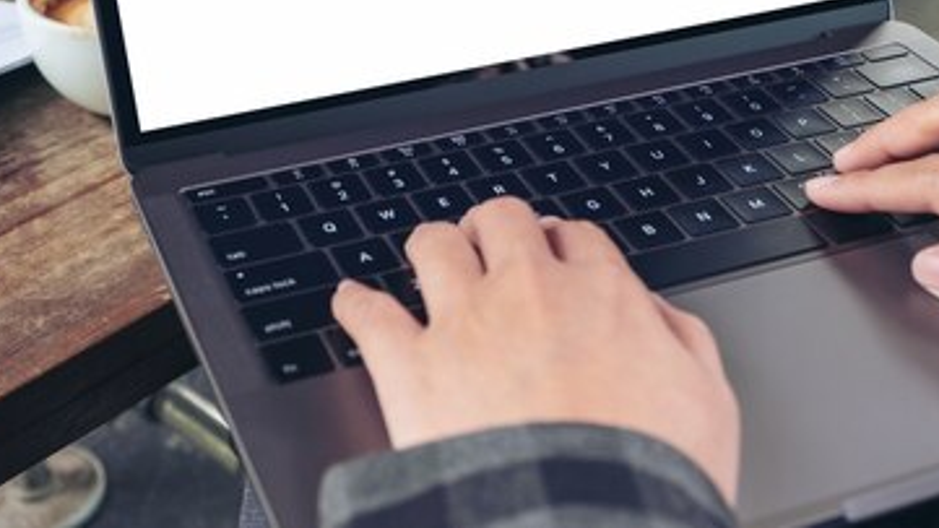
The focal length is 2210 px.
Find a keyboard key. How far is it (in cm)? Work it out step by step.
Pixel: (727, 253)
Endpoints: (635, 271), (815, 232)
Apparent size = sqrt((815 - 635)^2 + (271 - 232)^2) = 184 px
True size: about 6.4 cm
Distance from the camera = focal length * true size / apparent size = 2210 * 6.4 / 184 = 76.9 cm
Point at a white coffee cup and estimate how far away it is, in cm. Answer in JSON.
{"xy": [63, 32], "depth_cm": 86.1}
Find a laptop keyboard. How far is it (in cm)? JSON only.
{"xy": [563, 167], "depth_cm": 81.5}
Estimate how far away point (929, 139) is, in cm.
78.4
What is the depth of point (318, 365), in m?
0.71
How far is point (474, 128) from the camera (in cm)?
83.5
